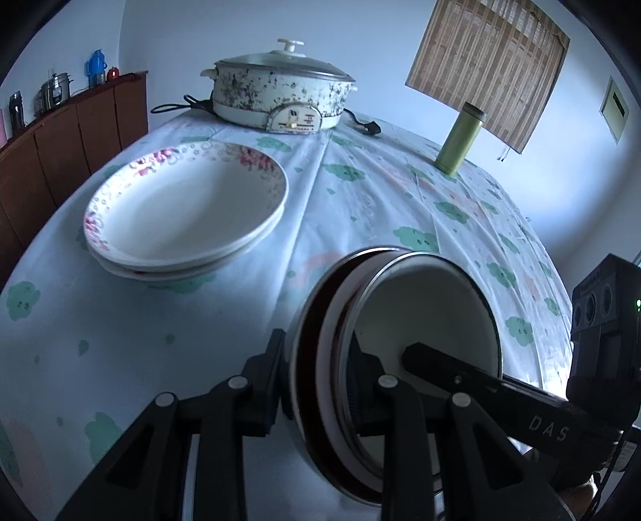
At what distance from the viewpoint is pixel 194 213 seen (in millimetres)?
196

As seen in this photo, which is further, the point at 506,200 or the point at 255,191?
the point at 506,200

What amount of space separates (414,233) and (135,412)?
0.32m

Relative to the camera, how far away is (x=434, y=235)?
0.951 feet

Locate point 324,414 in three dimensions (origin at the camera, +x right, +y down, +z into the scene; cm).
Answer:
(0.3, 4.5, 6.9)

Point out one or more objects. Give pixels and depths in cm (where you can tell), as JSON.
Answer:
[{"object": "green flask", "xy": [460, 140], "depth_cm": 41.6}, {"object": "brown sideboard", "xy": [60, 148]}, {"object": "speckled electric pot", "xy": [280, 95], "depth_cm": 31.5}, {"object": "clouded tablecloth", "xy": [360, 209], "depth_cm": 28.4}, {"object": "bamboo blind", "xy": [488, 64]}]

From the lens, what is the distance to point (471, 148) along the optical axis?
1.48 m

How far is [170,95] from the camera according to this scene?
1.43m

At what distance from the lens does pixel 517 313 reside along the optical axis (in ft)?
0.81

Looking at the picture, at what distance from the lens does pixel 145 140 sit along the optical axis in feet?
0.96

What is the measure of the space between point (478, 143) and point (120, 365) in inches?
88.74

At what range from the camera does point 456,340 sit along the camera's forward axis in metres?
0.13

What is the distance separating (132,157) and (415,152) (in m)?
0.59

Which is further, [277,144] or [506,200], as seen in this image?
[506,200]

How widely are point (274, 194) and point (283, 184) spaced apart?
12mm

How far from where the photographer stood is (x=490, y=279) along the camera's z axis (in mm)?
272

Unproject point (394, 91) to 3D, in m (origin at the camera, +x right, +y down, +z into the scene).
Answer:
(0.582, -1.315, 1.328)

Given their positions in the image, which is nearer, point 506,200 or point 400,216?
point 400,216
